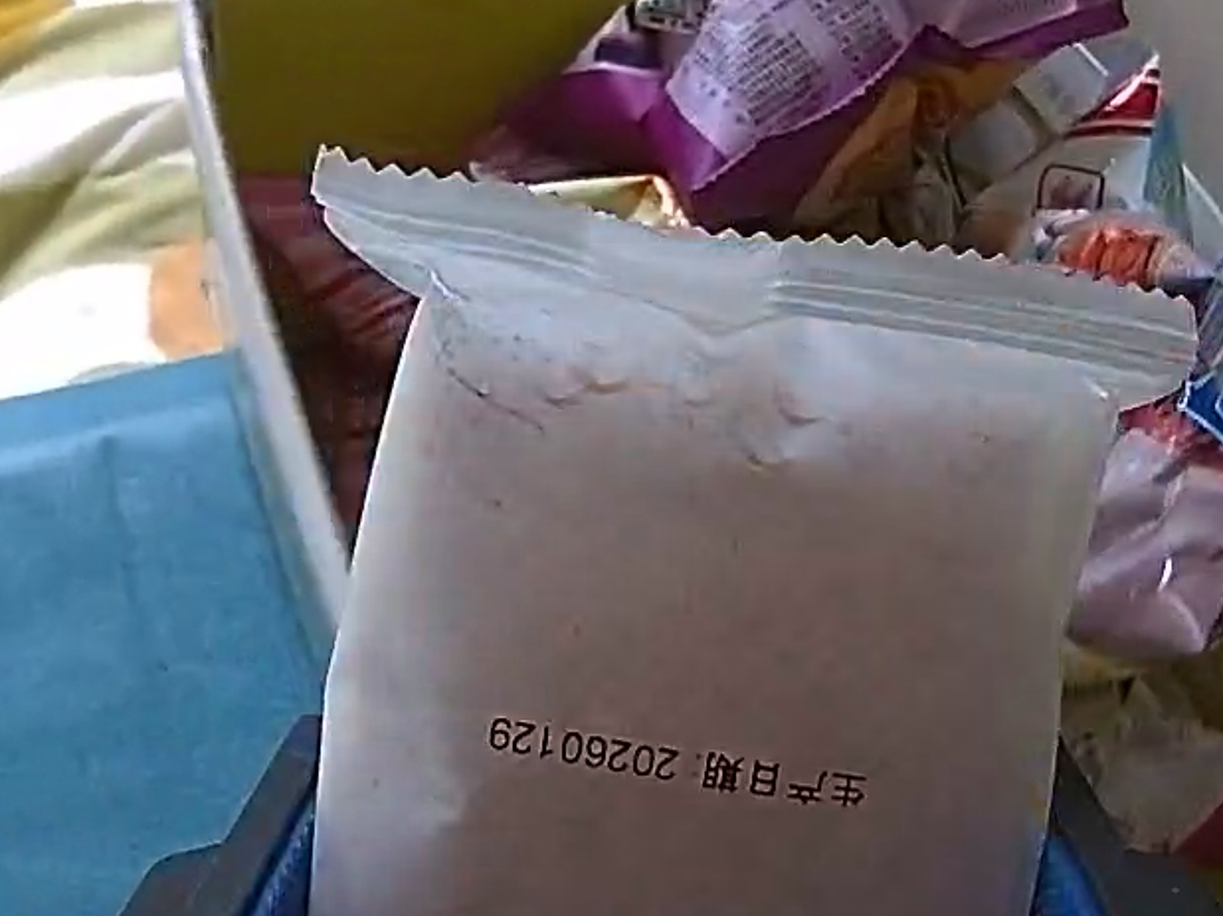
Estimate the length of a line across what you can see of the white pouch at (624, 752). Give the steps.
True span ~ 6.0 cm
Opposite edges: (326, 705), (1042, 818)
Span in the image = sqrt((1042 - 326)**2 + (818 - 705)**2) = 725 px
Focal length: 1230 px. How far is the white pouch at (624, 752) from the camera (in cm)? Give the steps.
Depth = focal length * true span / span in the image = 1230 * 6.0 / 725 = 10.2 cm
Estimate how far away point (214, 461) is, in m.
0.356
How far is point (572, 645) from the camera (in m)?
0.096
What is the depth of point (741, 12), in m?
0.268
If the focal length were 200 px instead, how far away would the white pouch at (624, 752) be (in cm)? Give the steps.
Depth = focal length * true span / span in the image = 200 * 6.0 / 725 = 1.7 cm
